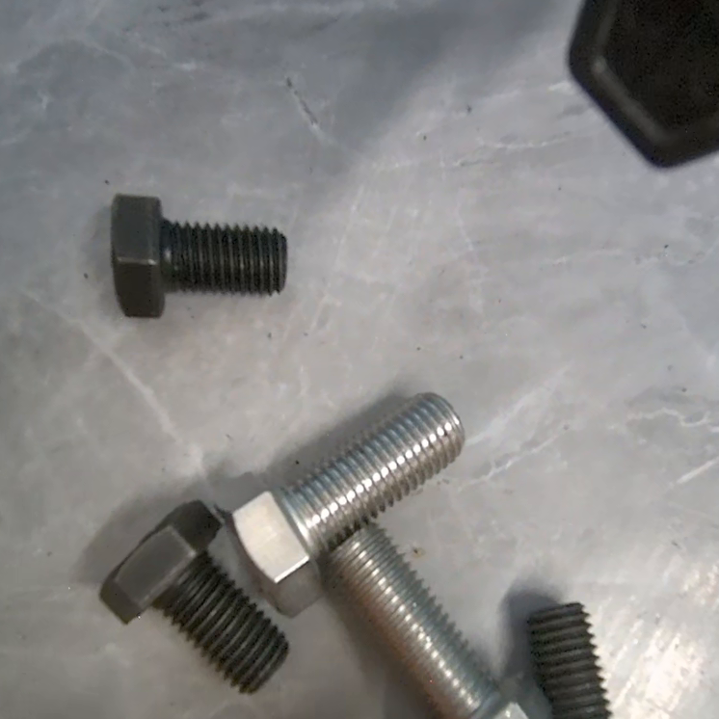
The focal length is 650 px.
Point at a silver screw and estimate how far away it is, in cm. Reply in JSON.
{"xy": [295, 522], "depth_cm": 11.6}
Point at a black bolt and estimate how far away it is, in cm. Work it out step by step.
Pixel: (167, 257)
Edges: (111, 255), (286, 259)
Span in the image = √((286 - 111)² + (259 - 255)²) = 175 px
Actual span ≈ 3.4 cm
Distance from the camera = focal length × actual span / span in the image = 650 × 3.4 / 175 = 12.6 cm
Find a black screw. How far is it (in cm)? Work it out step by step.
Pixel: (167, 578)
Edges: (143, 541), (274, 671)
Span in the image = √((274 - 143)² + (671 - 541)²) = 185 px
Actual span ≈ 3.3 cm
Distance from the camera = focal length × actual span / span in the image = 650 × 3.3 / 185 = 11.6 cm
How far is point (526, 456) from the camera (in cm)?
14.7
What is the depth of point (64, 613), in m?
0.131
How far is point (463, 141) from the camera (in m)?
0.158
